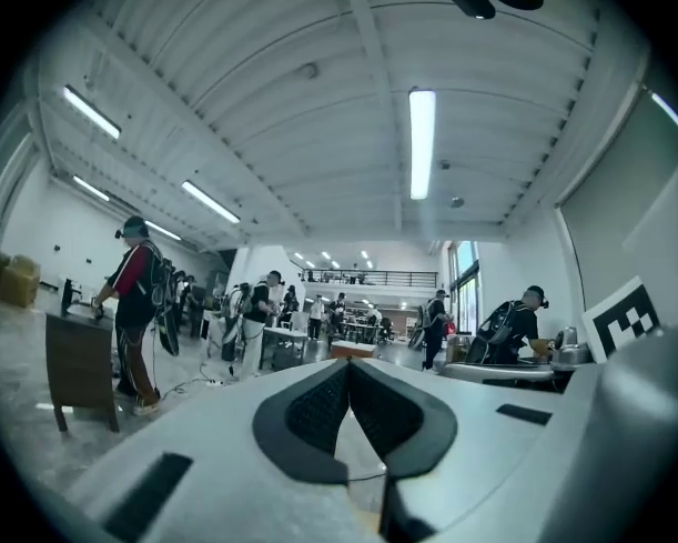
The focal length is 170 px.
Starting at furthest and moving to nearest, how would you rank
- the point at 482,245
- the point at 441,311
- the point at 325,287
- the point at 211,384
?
the point at 325,287, the point at 482,245, the point at 441,311, the point at 211,384

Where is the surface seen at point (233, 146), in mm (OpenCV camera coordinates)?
(-1289, -1540, 1593)

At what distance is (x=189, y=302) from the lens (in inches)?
136.04

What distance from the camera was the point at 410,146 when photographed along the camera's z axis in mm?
1161

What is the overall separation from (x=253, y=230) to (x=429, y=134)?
13.051ft

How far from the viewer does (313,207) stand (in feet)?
9.110

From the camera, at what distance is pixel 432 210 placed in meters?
2.420

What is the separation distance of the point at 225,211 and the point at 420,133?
9.613 ft

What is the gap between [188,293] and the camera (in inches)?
135.79

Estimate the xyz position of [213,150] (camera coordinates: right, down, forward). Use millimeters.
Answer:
(-1450, -1408, 1445)

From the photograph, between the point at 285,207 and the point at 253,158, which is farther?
the point at 285,207

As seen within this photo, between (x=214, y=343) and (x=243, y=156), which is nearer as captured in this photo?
(x=243, y=156)

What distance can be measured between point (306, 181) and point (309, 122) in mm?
893

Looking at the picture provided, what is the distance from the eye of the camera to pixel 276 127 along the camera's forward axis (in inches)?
55.18

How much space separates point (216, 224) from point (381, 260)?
532.9cm

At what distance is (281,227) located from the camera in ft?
11.685

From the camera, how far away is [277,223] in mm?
3443

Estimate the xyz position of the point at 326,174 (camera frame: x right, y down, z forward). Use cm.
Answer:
(-16.4, -127.9, 205.1)

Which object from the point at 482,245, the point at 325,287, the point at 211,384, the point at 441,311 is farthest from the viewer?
the point at 325,287

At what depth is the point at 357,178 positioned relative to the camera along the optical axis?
2.044m

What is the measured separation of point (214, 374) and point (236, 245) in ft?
11.122

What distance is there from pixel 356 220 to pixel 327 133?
5.527 ft

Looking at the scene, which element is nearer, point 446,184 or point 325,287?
point 446,184
